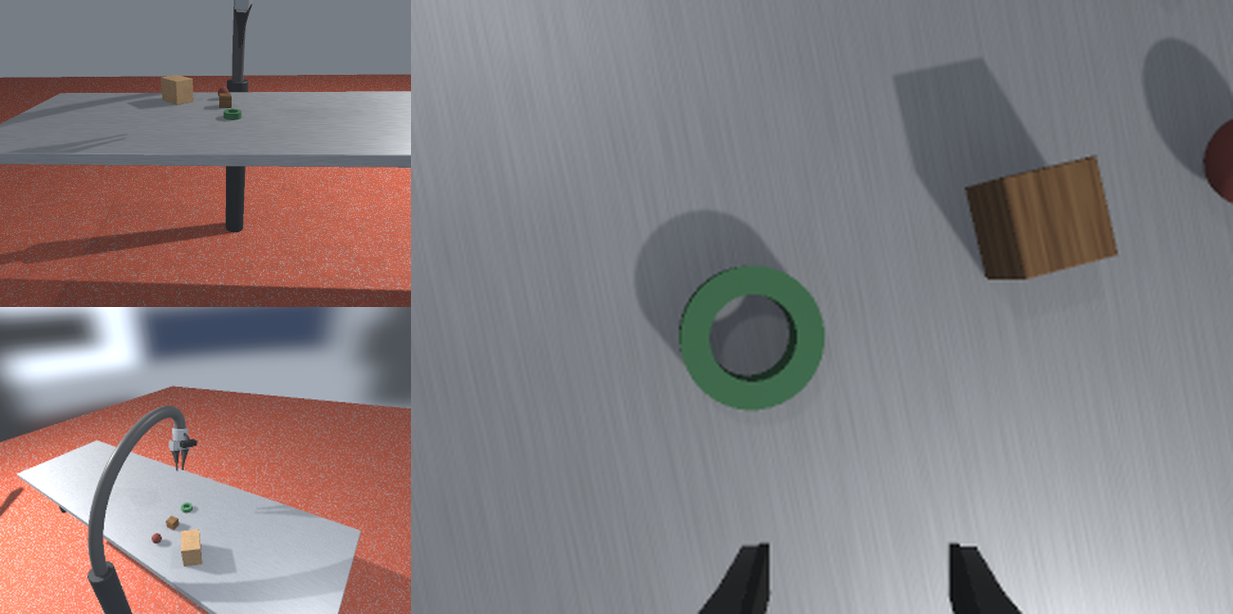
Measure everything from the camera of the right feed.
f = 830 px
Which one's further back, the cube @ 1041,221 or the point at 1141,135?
point at 1141,135
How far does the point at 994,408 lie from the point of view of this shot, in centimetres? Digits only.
34
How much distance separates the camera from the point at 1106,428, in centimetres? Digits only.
35
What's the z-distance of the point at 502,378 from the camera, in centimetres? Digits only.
31
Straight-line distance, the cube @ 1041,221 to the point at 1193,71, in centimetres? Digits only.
12
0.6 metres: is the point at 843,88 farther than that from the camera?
no
